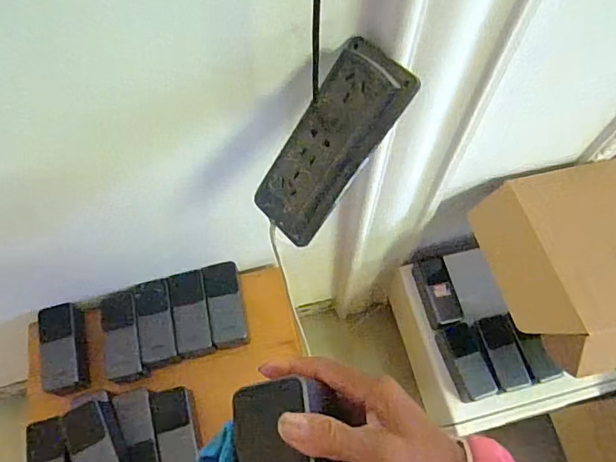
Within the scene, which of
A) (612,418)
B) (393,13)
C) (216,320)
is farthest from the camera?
(612,418)

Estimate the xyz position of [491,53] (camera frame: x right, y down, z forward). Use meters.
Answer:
(0.176, -0.170, 0.471)

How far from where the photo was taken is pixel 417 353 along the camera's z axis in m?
0.978

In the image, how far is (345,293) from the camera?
1057mm

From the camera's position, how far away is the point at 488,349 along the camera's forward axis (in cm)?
88.0

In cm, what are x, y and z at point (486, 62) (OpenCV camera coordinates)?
(17.4, -16.5, 48.0)

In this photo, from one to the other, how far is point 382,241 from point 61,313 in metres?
0.527

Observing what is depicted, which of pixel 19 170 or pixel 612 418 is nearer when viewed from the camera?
pixel 612 418

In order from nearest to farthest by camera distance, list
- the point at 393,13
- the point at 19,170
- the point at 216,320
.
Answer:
1. the point at 393,13
2. the point at 216,320
3. the point at 19,170

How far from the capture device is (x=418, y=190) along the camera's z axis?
0.714 metres

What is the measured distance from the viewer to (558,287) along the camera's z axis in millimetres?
701

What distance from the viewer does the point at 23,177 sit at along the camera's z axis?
1.153 metres

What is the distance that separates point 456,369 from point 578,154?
415mm

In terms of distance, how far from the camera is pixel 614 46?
653 millimetres

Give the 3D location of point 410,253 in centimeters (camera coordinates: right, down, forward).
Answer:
(20.4, 4.4, 97.8)

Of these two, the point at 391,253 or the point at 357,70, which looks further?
the point at 391,253

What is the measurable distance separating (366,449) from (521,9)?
380mm

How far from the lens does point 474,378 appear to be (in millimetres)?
879

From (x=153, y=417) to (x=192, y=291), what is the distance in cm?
19.4

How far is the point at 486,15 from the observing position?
0.426 m

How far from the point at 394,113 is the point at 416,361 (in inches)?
28.06

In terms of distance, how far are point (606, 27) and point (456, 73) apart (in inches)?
12.37

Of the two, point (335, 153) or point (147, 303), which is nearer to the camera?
point (335, 153)
